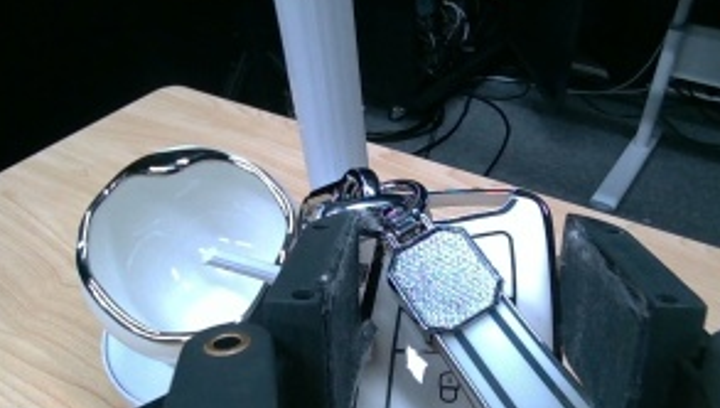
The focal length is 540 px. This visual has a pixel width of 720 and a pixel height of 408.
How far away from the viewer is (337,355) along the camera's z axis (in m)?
0.08

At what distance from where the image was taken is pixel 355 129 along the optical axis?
0.16 meters

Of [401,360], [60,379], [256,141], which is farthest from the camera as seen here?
[256,141]

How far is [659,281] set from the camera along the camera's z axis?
74mm

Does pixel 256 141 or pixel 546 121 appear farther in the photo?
pixel 546 121

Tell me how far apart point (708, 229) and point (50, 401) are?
4.788 ft

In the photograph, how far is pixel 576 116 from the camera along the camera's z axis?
5.813 feet

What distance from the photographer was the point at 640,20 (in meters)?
1.77

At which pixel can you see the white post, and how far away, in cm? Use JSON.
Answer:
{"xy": [320, 67], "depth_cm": 14.8}

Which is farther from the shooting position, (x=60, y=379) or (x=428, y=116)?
(x=428, y=116)

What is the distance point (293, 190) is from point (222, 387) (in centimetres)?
44.9

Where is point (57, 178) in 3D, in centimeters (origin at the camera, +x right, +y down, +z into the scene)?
(-29.7, -2.4, 56.5)

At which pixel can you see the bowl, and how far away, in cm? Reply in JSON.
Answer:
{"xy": [173, 239], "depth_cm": 37.1}

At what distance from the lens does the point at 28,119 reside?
1156 millimetres

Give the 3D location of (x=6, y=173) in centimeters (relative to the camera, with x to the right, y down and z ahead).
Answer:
(-35.4, -2.9, 57.9)

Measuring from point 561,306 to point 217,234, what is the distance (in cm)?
31.0

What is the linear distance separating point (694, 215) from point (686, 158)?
0.27 meters

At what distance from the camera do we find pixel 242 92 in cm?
159.3

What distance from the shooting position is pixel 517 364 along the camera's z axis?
0.08 meters

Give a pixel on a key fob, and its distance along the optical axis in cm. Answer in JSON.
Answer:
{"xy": [446, 281], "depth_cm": 9.6}
